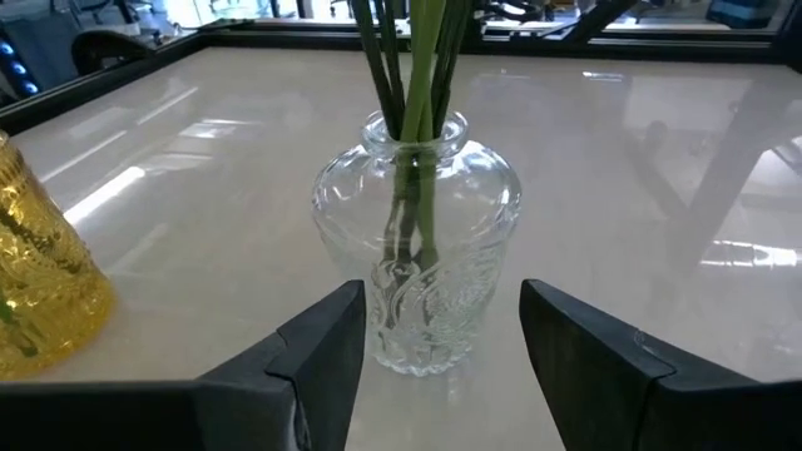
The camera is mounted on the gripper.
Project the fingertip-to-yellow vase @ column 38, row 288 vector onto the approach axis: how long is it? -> 4.9 cm
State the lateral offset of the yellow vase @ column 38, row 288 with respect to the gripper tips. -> left by 16.0 cm
